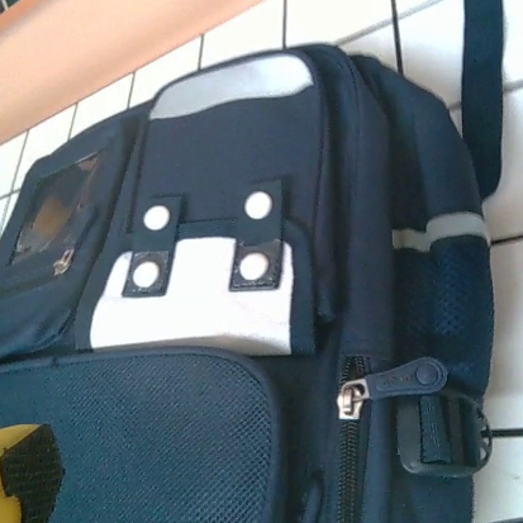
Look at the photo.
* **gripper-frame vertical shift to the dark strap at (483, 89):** Up by 1.3 inches.
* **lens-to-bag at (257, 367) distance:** 8.1 inches.
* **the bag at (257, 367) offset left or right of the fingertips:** Left by 0.6 inches.
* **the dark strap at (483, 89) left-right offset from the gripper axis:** Right by 4.6 inches.
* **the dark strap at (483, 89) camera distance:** 12.2 inches.
